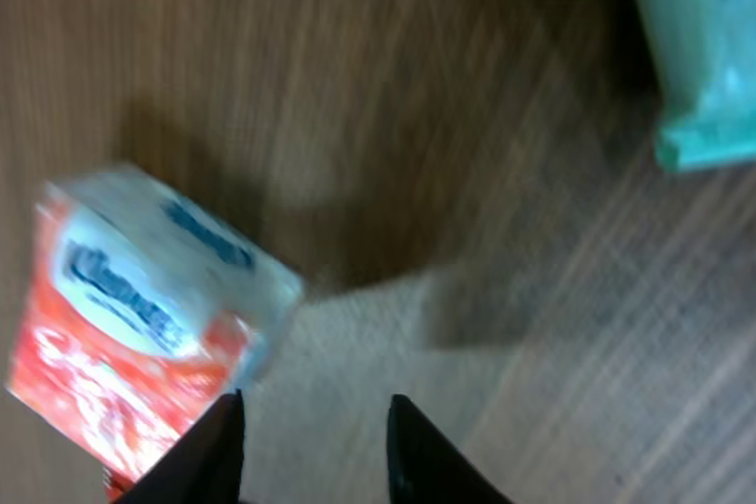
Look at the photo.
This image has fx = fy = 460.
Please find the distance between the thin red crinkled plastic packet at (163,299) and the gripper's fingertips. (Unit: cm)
3.9

